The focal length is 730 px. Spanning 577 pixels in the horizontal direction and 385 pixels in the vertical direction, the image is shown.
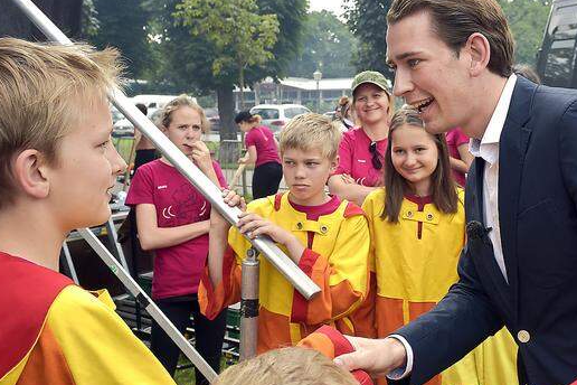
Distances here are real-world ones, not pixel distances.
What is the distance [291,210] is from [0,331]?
6.49 feet

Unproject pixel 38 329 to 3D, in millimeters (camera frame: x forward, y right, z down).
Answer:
(1280, -435, 239)

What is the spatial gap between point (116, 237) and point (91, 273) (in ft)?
1.47

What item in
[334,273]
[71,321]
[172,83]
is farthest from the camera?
[172,83]

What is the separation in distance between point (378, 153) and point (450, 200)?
1202 mm

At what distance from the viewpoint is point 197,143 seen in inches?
160

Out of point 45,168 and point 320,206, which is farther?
point 320,206

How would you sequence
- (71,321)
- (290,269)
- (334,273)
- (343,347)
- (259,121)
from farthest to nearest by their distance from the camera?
(259,121)
(334,273)
(290,269)
(343,347)
(71,321)

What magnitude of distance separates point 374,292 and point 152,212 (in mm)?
1306

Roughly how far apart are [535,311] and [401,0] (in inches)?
38.0

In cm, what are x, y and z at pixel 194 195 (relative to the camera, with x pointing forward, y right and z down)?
(397, -51, 2)

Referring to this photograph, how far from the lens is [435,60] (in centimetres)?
210

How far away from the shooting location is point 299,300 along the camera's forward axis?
8.92 ft

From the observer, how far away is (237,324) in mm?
4948

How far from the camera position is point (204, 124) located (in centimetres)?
441

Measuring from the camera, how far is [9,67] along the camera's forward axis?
1.43 metres

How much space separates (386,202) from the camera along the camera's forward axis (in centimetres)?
331

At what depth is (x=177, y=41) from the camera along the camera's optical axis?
1375 inches

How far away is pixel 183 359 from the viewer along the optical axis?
16.4 ft

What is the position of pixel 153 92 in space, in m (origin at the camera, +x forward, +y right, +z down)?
(54.55, -10.00, -7.43)

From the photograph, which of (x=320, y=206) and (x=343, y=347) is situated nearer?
(x=343, y=347)

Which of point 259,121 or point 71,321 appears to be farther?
point 259,121

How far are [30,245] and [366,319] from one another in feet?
6.84
